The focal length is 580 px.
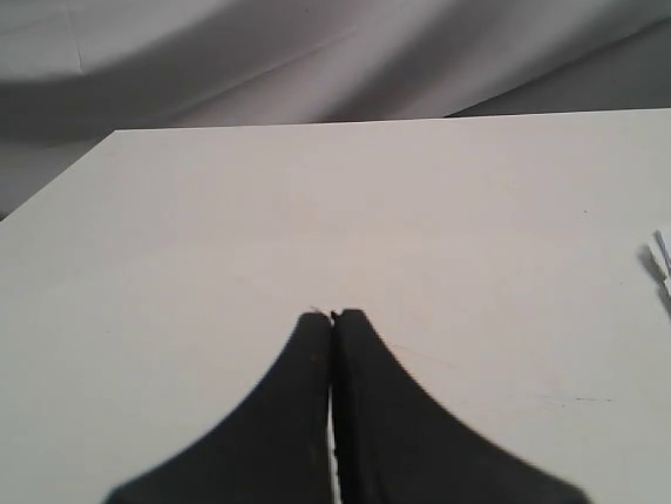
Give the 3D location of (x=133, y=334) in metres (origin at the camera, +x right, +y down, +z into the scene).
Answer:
(-0.140, 0.056, 0.402)

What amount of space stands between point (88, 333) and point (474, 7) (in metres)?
0.553

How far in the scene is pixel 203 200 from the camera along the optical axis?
0.546 m

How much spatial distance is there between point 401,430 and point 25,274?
1.593ft

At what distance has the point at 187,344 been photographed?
0.386 metres

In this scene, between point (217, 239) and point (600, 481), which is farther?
point (217, 239)

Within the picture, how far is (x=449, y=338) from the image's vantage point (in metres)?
0.361

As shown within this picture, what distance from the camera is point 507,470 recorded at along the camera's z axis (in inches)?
2.51

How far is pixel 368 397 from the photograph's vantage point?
0.273 ft

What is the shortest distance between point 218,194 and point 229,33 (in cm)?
28.0

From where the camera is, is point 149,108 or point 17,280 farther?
point 149,108

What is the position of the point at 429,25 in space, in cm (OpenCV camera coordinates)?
(11.4, -27.5, 69.2)

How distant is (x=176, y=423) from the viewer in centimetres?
33.5

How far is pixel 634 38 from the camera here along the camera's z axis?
690 mm

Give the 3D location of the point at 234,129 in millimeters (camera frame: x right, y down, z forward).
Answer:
(-121, -146, 681)

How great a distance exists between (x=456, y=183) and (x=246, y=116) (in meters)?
0.383

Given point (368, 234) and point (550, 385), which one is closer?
point (550, 385)

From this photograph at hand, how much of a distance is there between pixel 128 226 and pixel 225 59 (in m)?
0.319

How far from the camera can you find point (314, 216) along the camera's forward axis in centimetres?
49.8

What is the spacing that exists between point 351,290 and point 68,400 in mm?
193

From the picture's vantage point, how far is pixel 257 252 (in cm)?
46.5

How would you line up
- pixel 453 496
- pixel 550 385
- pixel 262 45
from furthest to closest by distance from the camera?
pixel 262 45 > pixel 550 385 > pixel 453 496

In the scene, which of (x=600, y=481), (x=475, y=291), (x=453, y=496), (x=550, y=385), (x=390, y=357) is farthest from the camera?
(x=475, y=291)
